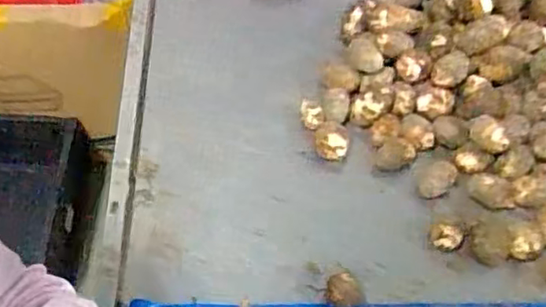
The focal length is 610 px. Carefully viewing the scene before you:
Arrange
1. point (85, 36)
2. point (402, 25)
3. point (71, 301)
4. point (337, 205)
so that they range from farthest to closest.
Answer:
1. point (85, 36)
2. point (402, 25)
3. point (337, 205)
4. point (71, 301)

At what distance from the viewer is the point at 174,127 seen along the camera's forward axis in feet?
2.46

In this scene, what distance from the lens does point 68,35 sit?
138.4cm

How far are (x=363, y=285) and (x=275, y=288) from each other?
0.290 feet

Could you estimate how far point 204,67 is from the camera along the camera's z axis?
0.83 m

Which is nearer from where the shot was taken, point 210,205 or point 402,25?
point 210,205

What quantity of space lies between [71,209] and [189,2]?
1.05 m

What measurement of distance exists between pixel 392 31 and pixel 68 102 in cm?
100.4

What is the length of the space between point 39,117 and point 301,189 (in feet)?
3.51

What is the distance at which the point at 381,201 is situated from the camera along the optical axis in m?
0.69

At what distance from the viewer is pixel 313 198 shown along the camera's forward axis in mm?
689

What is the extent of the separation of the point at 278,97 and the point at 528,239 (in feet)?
1.05

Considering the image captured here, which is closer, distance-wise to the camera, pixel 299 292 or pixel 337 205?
pixel 299 292

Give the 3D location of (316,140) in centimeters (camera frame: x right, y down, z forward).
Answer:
(4.7, -1.3, 71.1)

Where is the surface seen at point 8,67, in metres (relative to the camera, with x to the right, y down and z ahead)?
(-0.637, -0.208, 1.434)

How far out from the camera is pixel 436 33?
0.76 metres

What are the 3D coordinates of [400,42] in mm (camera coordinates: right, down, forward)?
(140, -124, 740)

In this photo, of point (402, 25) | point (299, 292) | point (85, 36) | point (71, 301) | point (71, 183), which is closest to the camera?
point (71, 301)

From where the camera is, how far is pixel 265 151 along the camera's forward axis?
0.72 meters

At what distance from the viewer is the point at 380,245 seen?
65.6cm

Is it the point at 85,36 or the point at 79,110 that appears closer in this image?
the point at 85,36

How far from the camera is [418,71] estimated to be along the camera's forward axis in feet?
2.40

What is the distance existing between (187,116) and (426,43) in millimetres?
288
